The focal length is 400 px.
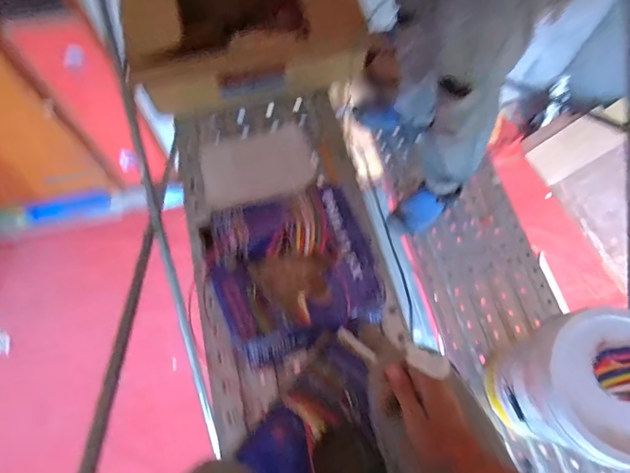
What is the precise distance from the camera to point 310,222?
786 mm

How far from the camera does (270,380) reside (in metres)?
0.707

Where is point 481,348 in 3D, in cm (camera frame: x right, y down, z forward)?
(48.7, 32.7, 115.5)

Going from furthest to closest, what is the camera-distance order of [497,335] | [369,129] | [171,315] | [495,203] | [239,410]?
[369,129]
[495,203]
[497,335]
[171,315]
[239,410]

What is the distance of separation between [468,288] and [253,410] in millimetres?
797

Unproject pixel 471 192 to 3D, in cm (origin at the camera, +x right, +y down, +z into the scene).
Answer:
(51.8, -14.5, 130.9)

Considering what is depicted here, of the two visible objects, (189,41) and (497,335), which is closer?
(189,41)

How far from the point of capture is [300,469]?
1.990 ft

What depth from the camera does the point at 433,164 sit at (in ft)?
3.755

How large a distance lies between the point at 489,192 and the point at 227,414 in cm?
105.8

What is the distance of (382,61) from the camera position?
4.496 feet

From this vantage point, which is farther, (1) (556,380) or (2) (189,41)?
(2) (189,41)

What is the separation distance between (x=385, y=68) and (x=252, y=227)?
35.59 inches

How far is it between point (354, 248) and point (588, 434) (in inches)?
21.95

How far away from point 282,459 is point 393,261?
75.6 cm

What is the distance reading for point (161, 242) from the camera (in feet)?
2.721

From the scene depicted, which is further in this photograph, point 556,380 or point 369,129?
point 369,129

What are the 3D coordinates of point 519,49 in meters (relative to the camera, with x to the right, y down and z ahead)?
(0.384, -0.350, 0.738)

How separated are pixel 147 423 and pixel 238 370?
23.3 cm

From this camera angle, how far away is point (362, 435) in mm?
630

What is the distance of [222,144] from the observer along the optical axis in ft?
3.013

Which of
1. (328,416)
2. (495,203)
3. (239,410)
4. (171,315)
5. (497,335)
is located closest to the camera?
(328,416)

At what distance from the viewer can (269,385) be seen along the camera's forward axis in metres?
0.705
